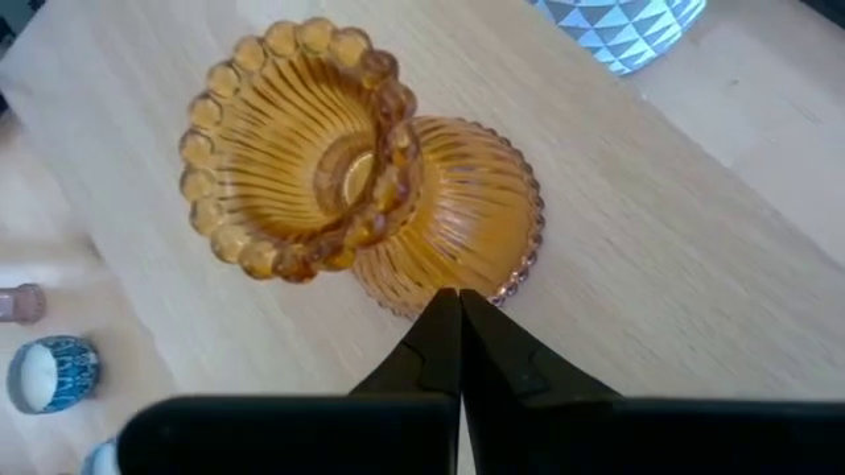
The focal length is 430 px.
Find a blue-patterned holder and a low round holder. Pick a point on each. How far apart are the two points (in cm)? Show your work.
Blue-patterned holder: at (74, 354), depth ≈ 35.4 cm
Low round holder: at (333, 184), depth ≈ 11.1 cm
Gap in the image plane ≈ 28.9 cm
Depth gap = 35.4 - 11.1 = 24.3 cm
Distance = √(gap in the image plane² + depth gap²) = √(28.9² + 24.3²) = 37.8 cm
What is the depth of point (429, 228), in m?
0.118
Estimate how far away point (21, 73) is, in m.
0.214
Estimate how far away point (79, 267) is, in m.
0.391
